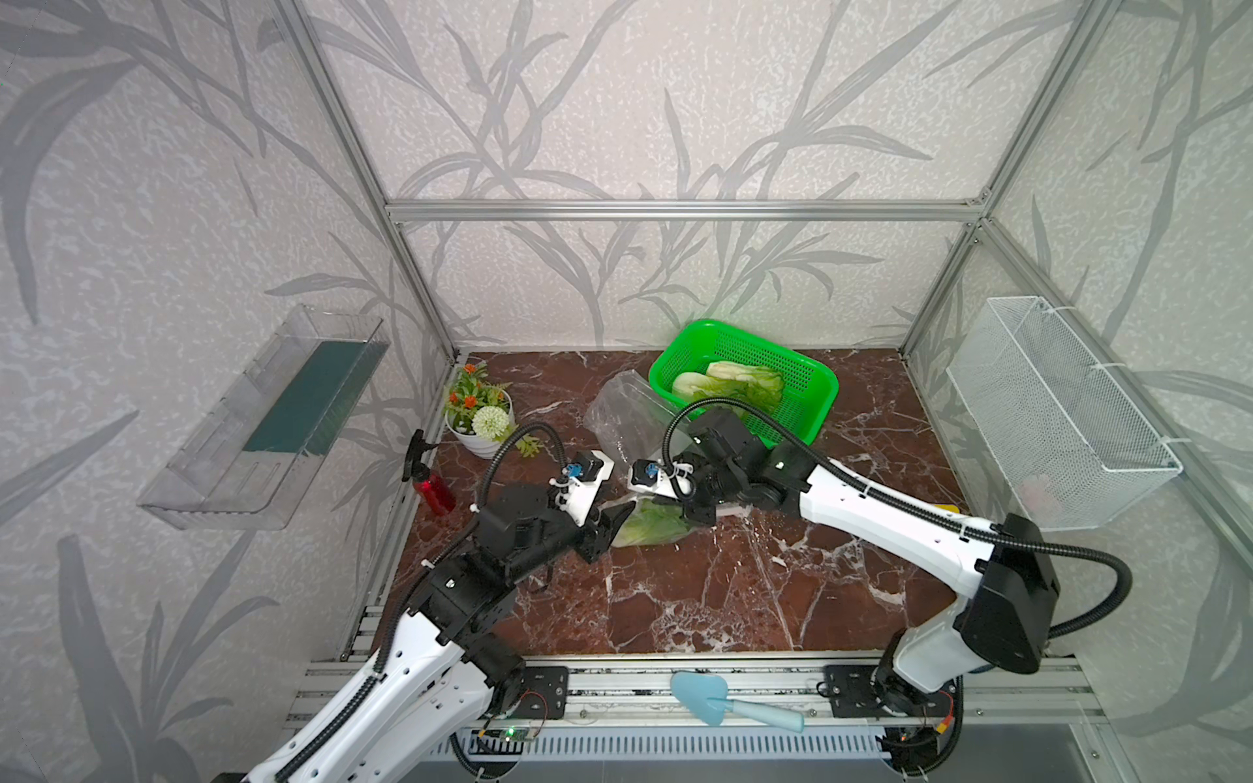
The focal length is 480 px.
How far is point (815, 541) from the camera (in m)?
0.913
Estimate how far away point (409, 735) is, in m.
0.543
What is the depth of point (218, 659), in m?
0.623
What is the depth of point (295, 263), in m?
0.755
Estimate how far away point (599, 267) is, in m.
1.087
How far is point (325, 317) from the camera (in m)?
0.779
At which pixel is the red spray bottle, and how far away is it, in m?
(440, 499), 0.916 m
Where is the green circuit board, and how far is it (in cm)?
(506, 734), 71.7 cm
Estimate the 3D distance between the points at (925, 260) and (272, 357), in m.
1.250
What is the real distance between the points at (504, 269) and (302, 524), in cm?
62.3
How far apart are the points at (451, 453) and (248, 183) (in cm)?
57.6
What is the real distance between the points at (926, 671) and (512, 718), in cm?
58.6
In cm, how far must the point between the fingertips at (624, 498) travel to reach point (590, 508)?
10.5
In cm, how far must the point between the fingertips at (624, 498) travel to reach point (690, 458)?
11.3
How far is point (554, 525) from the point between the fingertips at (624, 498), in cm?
13.4
